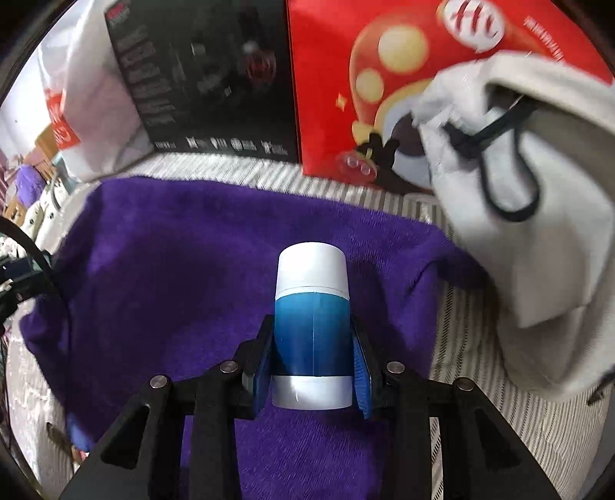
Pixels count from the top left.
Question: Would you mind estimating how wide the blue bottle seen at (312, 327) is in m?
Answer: ~0.035 m.

